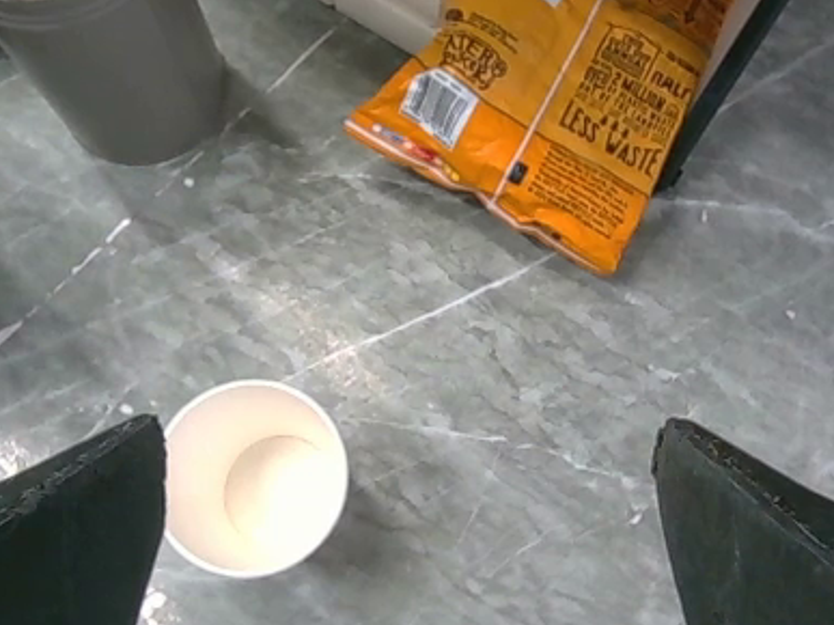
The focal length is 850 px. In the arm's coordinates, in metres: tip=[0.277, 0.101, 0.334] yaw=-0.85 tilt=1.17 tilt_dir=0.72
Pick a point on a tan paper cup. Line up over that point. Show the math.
Tan paper cup: pixel (255, 451)
Going straight down, the gripper lands at: (435, 540)
Error right in the image ≈ -0.101 m
Error up in the image ≈ 0.049 m
Image right, in the arm's axes = (cos(yaw), sin(yaw)) = (cos(-0.85), sin(-0.85)) = (0.660, -0.751)
Image up, in the arm's axes = (-sin(yaw), cos(yaw)) = (0.751, 0.660)
Move = error right · image right + error up · image up = -0.101 · (0.660, -0.751) + 0.049 · (0.751, 0.660) = (-0.030, 0.108) m
Target = tip + move = (0.277, 0.101) + (-0.030, 0.108) = (0.247, 0.209) m
Distance to move = √((-0.030)² + 0.108²) = 0.112 m
Lined up before moving (within 0.02 m)? 0.112 ≥ 0.02, so no
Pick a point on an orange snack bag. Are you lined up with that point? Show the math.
Orange snack bag: pixel (546, 100)
Going straight down, the gripper lands at: (435, 540)
Error right in the image ≈ 0.061 m
Error up in the image ≈ 0.233 m
Image right, in the arm's axes = (cos(yaw), sin(yaw)) = (cos(-0.85), sin(-0.85)) = (0.660, -0.751)
Image up, in the arm's axes = (-sin(yaw), cos(yaw)) = (0.751, 0.660)
Move = error right · image right + error up · image up = 0.061 · (0.660, -0.751) + 0.233 · (0.751, 0.660) = (0.215, 0.108) m
Target = tip + move = (0.277, 0.101) + (0.215, 0.108) = (0.492, 0.209) m
Distance to move = √(0.215² + 0.108²) = 0.241 m
Lined up (within 0.02 m)? 0.241 ≥ 0.02, so no
